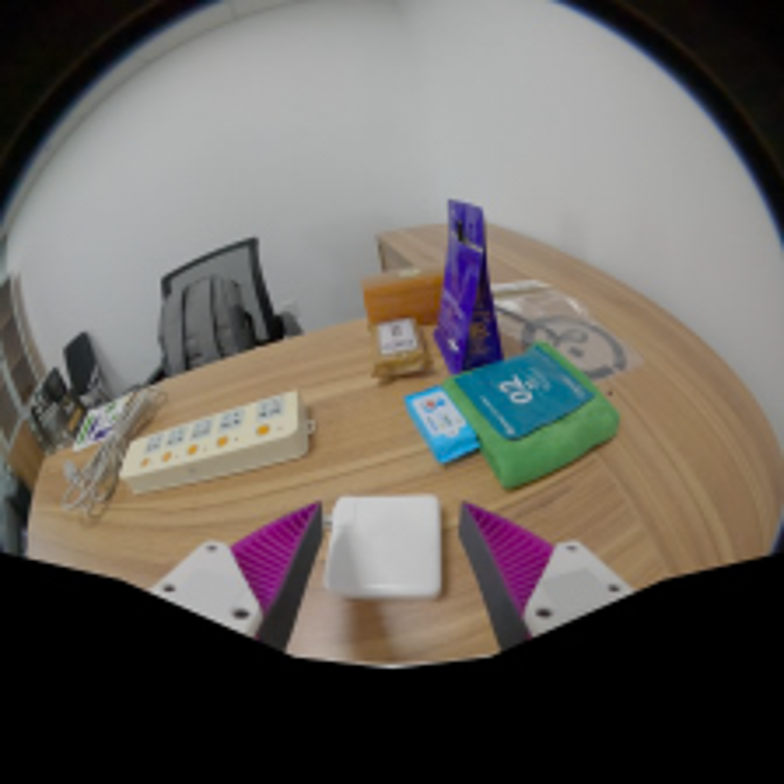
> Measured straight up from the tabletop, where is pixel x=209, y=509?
Its height is 0.0 centimetres.
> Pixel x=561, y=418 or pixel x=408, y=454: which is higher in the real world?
Pixel x=561, y=418 is higher.
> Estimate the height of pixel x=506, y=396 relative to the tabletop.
It's 2.7 centimetres up.
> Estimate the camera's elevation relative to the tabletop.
It's 22.3 centimetres up.
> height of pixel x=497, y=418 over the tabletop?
Its height is 2.7 centimetres.
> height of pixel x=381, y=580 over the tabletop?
It's 2.5 centimetres up.
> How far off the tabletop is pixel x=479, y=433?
It's 2.3 centimetres up.
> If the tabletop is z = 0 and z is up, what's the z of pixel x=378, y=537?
It's 2.5 centimetres up.
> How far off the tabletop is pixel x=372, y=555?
Its height is 2.5 centimetres.
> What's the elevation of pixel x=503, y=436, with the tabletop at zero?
Its height is 2.6 centimetres.
